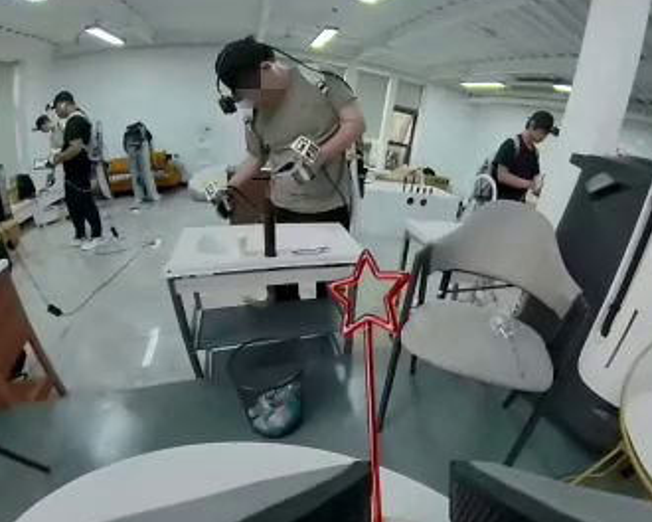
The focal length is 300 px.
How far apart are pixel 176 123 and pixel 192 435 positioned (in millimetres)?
5704

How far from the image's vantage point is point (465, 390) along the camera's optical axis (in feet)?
3.483

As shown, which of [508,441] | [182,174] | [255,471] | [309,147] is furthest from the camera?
[182,174]

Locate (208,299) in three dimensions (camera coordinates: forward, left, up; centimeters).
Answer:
(173.4, 67.3, -20.3)

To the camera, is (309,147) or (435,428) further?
(309,147)

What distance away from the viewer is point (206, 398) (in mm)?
1094

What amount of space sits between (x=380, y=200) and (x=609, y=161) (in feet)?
9.961

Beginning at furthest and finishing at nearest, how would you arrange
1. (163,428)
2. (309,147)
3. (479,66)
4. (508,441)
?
(479,66)
(309,147)
(163,428)
(508,441)

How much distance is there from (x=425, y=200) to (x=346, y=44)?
3389mm

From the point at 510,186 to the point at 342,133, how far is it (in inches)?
64.08

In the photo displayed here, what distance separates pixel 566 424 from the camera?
81.1 cm

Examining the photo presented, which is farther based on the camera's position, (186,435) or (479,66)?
(479,66)

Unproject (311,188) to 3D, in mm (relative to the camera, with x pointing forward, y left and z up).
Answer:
(1407, 72, 328)

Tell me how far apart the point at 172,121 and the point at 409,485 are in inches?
249.89

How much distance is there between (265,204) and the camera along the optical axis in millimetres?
1016

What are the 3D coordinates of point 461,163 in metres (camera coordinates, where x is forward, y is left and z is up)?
(5.392, -2.517, 2.013)

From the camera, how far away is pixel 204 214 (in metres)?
4.182

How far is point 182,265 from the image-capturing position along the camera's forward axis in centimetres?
100.5

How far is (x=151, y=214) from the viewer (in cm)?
416.5

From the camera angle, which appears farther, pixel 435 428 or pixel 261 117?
pixel 261 117

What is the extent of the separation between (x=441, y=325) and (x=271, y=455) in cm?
65.2

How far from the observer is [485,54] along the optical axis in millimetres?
3895

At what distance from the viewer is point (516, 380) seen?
568 millimetres
